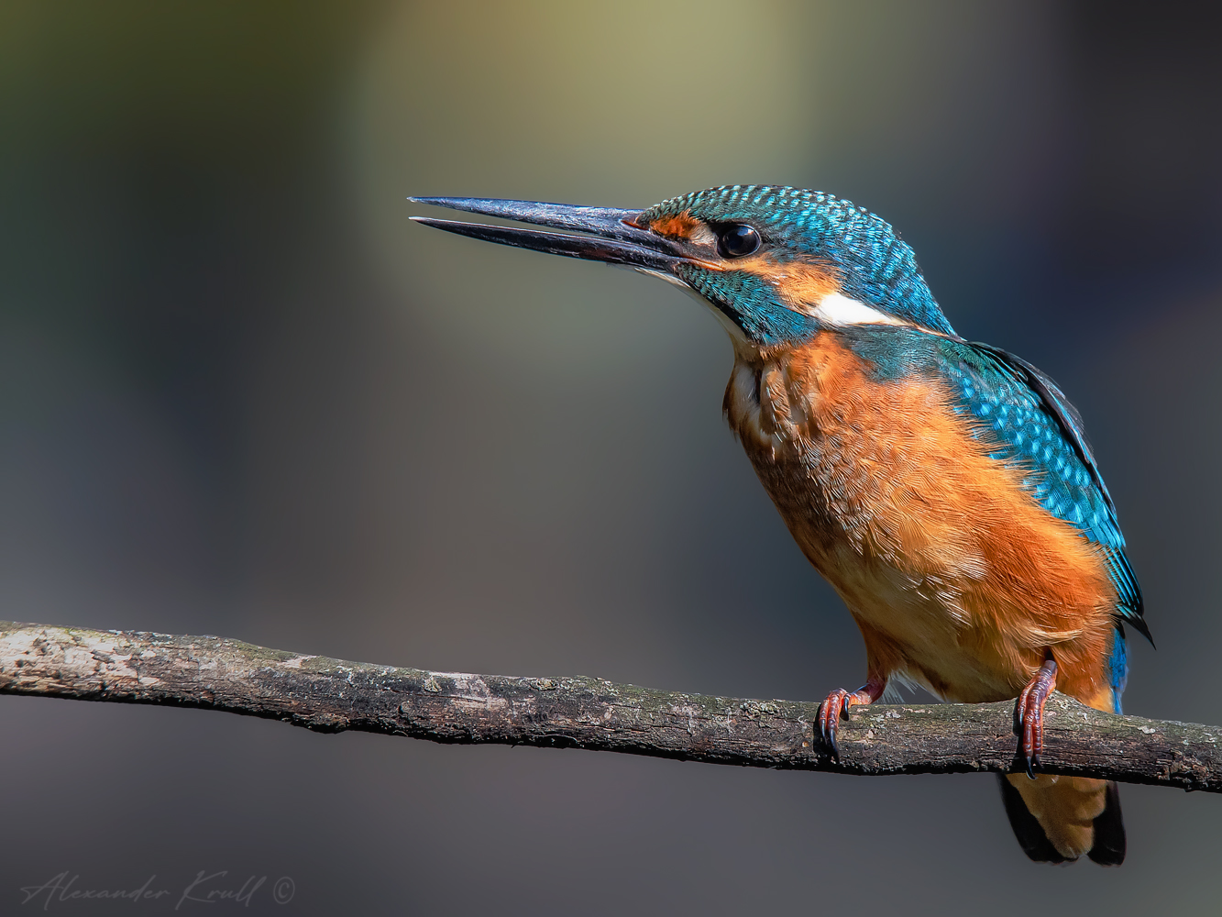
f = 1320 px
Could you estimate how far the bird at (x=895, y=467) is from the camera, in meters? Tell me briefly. 0.202 m, roughly.
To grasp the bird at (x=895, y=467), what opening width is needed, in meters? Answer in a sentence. I'd say 0.046 m.
